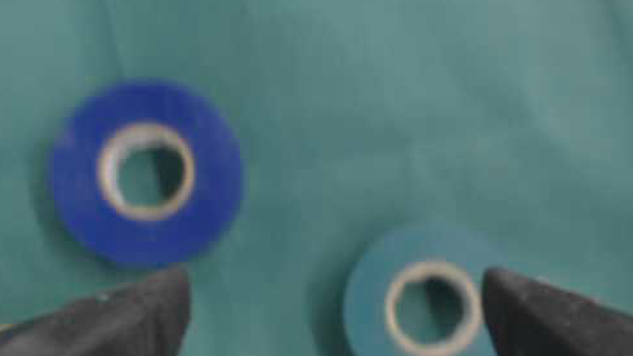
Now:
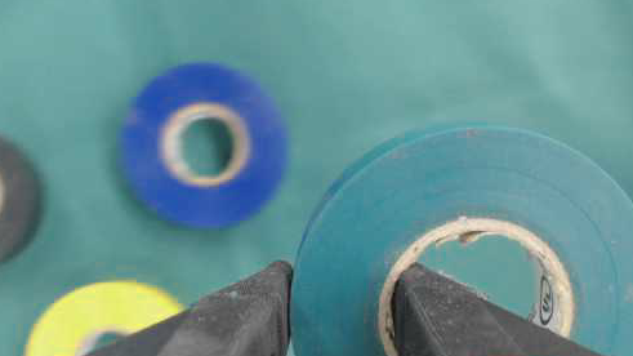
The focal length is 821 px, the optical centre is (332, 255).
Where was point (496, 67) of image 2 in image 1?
[479, 99]
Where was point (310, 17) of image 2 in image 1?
[272, 36]
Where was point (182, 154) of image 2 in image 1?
[117, 183]
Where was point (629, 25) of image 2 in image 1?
[626, 57]
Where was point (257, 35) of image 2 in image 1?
[211, 54]
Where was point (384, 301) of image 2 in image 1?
moved
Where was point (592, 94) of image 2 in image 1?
[585, 132]
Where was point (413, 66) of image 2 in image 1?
[386, 94]
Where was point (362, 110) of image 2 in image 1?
[328, 141]
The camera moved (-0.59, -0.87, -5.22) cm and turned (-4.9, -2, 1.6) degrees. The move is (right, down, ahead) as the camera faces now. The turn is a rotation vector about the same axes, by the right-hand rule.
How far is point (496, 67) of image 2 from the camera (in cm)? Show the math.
In image 1: (479, 99)
Lens distortion: small
Corrected for the turn = (479, 99) rotated by (4.9, 2, -1.6) degrees = (507, 19)
Parallax in y = 19 − 67 = -48 px
Pixels from centre = 19 − 255 = -236 px
Depth = (focal length × move down − pixels from centre × move ahead) ÷ parallax = (821 × (-0.87) − (-236) × (-5.22)) ÷ (-48) = (-714.27 − 1231.92) ÷ (-48) = -1946.19 ÷ (-48) = 40.5 cm
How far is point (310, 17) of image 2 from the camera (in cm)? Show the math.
In image 1: (272, 36)
Lens distortion: small
Corrected for the turn = (272, 36) rotated by (4.9, 2, -1.6) degrees = (292, -39)
Parallax in y = -39 − 17 = -56 px
Pixels from centre = -39 − 255 = -294 px
Depth = (focal length × move down − pixels from centre × move ahead) ÷ parallax = (821 × (-0.87) − (-294) × (-5.22)) ÷ (-56) = (-714.27 − 1534.68) ÷ (-56) = -2248.95 ÷ (-56) = 40.2 cm
